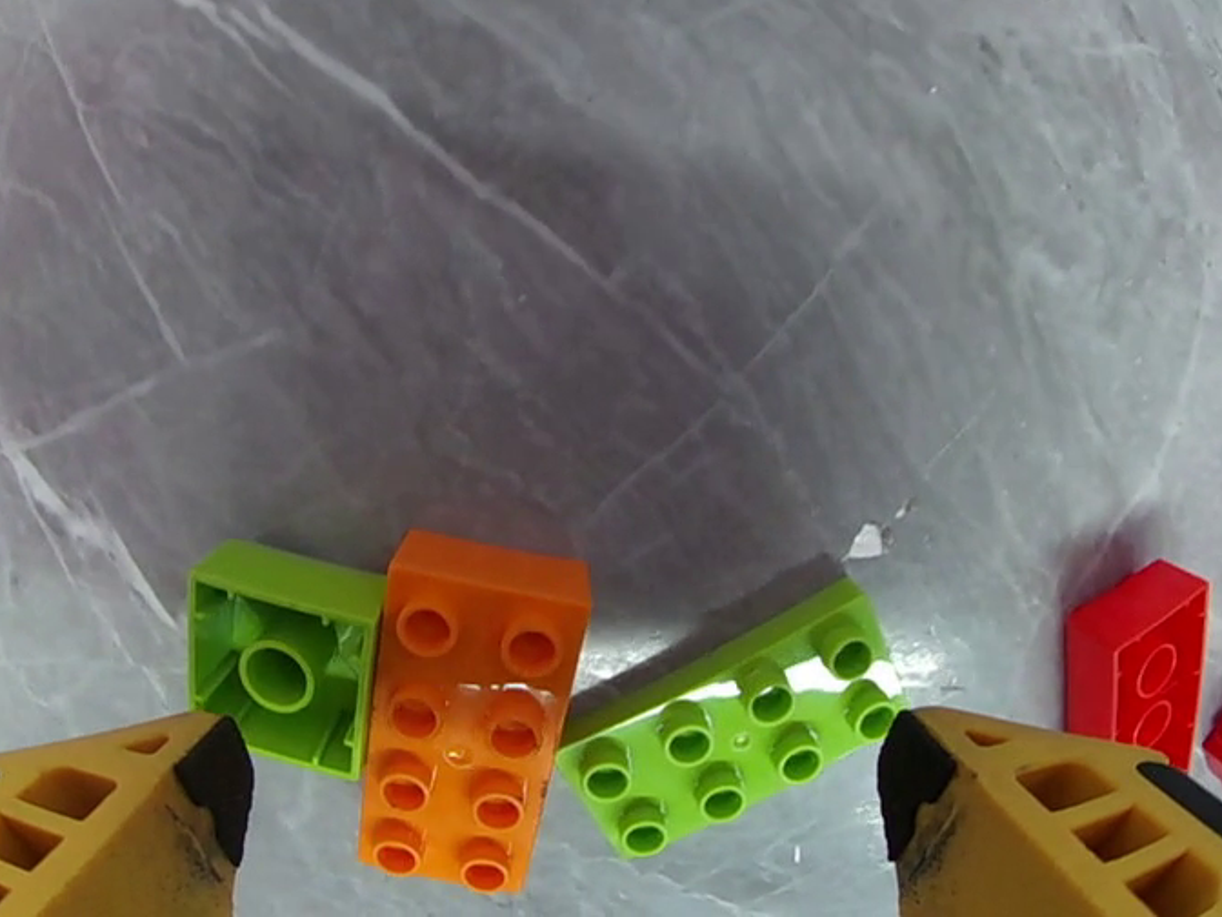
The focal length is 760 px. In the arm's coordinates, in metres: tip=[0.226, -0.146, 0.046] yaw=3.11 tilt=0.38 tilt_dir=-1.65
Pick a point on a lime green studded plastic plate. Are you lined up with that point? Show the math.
Lime green studded plastic plate: at (717, 730)
Spot straight below the gripper: (580, 682)
Offset right in the picture: about 0.026 m
Offset up in the picture: about -0.017 m
Picture right, in the arm's axes = (cos(yaw), sin(yaw)) = (cos(3.11), sin(3.11)) = (-1.000, 0.032)
Picture up, in the arm's axes = (-sin(yaw), cos(yaw)) = (-0.032, -1.000)
Move = offset right * picture right + offset up * picture up = 0.026 * (-1.000, 0.032) + (-0.017) * (-0.032, -1.000) = (-0.025, 0.018) m
New position = tip + move = (0.226, -0.146) + (-0.025, 0.018) = (0.201, -0.128) m
Distance to move = sqrt((-0.025)^2 + 0.018^2) = 0.031 m
Lined up (within 0.02 m)? 0.031 >= 0.02, so no
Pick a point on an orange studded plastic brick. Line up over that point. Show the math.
Orange studded plastic brick: at (473, 703)
Spot straight below the gripper: (580, 682)
Offset right in the picture: about -0.017 m
Offset up in the picture: about -0.004 m
Picture right, in the arm's axes = (cos(yaw), sin(yaw)) = (cos(3.11), sin(3.11)) = (-1.000, 0.032)
Picture up, in the arm's axes = (-sin(yaw), cos(yaw)) = (-0.032, -1.000)
Move = offset right * picture right + offset up * picture up = -0.017 * (-1.000, 0.032) + (-0.004) * (-0.032, -1.000) = (0.017, 0.003) m
New position = tip + move = (0.226, -0.146) + (0.017, 0.003) = (0.243, -0.143) m
Distance to move = sqrt(0.017^2 + 0.003^2) = 0.017 m
Lined up already (within 0.02 m)? 0.017 < 0.02, so yes
